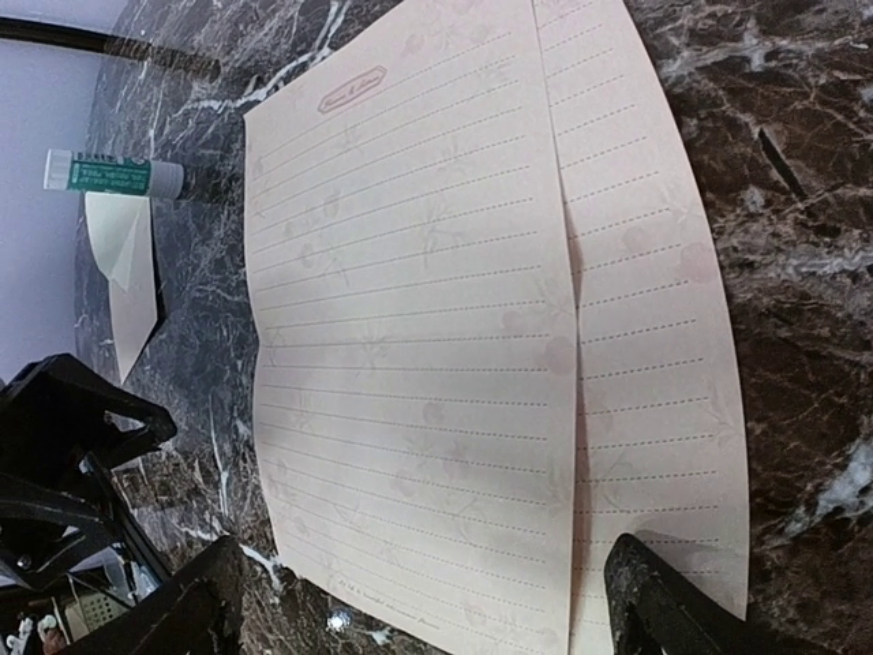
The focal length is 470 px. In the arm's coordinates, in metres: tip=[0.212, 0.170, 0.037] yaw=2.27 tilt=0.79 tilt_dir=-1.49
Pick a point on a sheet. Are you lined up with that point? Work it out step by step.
Sheet: at (411, 287)
Going straight down, the gripper lands at: (496, 522)
Offset right in the picture ≈ -0.029 m
Offset up in the picture ≈ 0.064 m
Picture right, in the arm's axes = (cos(yaw), sin(yaw)) = (cos(2.27), sin(2.27)) = (-0.644, 0.765)
Picture up, in the arm's axes = (-sin(yaw), cos(yaw)) = (-0.765, -0.644)
Move = offset right * picture right + offset up * picture up = -0.029 * (-0.644, 0.765) + 0.064 * (-0.765, -0.644) = (-0.030, -0.063) m
Target = tip + move = (0.212, 0.170) + (-0.030, -0.063) = (0.182, 0.107) m
Length of the move = sqrt((-0.030)^2 + (-0.063)^2) = 0.070 m
Lined up (within 0.02 m)? 0.070 >= 0.02, so no
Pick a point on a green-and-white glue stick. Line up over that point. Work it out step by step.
Green-and-white glue stick: at (71, 171)
Going straight down, the gripper lands at: (496, 522)
Offset right in the picture ≈ -0.222 m
Offset up in the picture ≈ 0.141 m
Picture right, in the arm's axes = (cos(yaw), sin(yaw)) = (cos(2.27), sin(2.27)) = (-0.644, 0.765)
Picture up, in the arm's axes = (-sin(yaw), cos(yaw)) = (-0.765, -0.644)
Move = offset right * picture right + offset up * picture up = -0.222 * (-0.644, 0.765) + 0.141 * (-0.765, -0.644) = (0.035, -0.261) m
Target = tip + move = (0.212, 0.170) + (0.035, -0.261) = (0.247, -0.091) m
Length of the move = sqrt(0.035^2 + (-0.261)^2) = 0.263 m
Lined up already (within 0.02 m)? 0.263 >= 0.02, so no
